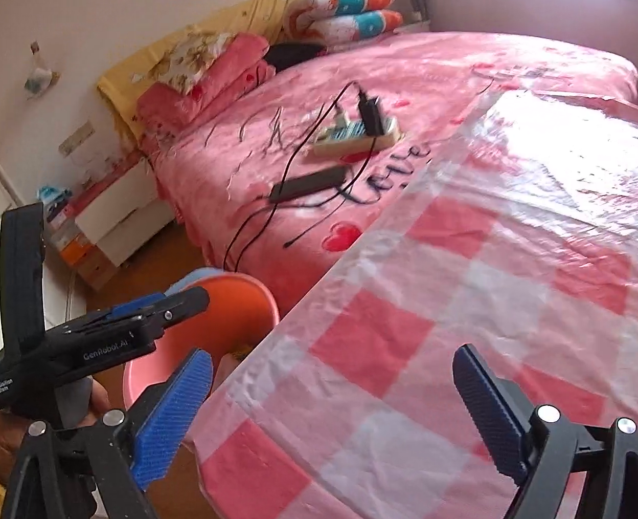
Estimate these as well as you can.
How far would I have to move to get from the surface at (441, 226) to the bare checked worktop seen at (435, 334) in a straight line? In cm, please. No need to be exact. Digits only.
9
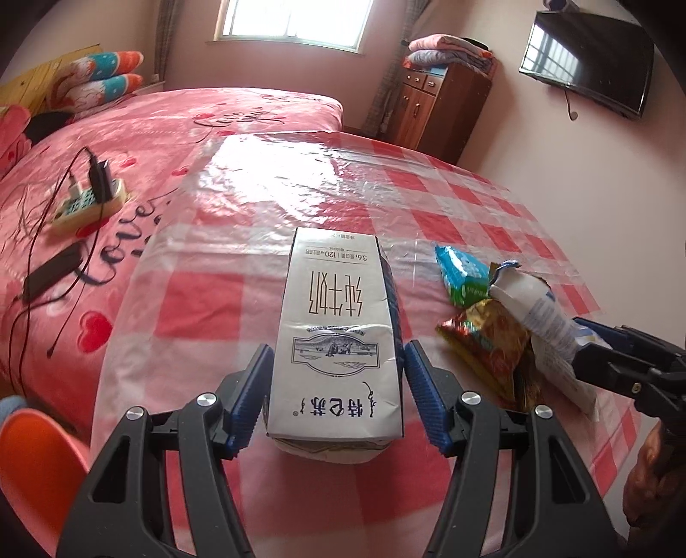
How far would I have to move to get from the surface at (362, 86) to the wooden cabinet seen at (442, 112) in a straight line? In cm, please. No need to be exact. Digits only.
119
